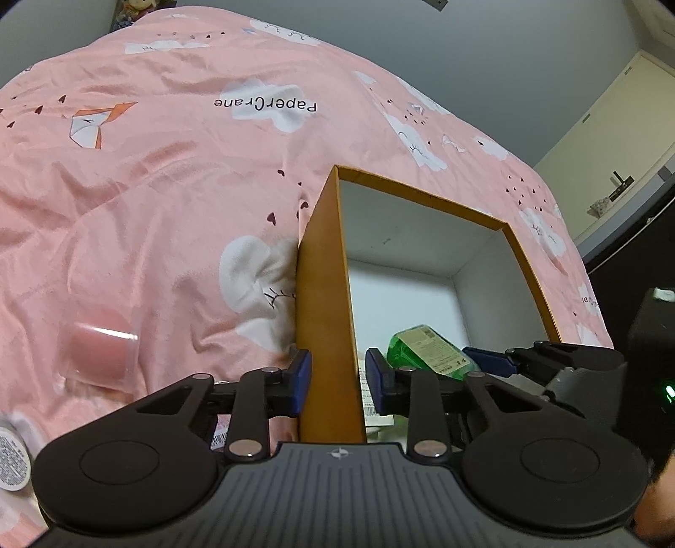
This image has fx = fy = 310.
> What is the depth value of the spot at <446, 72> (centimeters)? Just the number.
162.8
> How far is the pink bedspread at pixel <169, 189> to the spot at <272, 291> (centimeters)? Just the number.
13.5
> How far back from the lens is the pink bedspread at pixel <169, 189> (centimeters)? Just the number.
24.8
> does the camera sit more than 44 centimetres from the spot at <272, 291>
Nope.
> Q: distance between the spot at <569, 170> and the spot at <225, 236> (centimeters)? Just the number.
260.5
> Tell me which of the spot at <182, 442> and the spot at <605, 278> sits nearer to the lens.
spot at <182, 442>
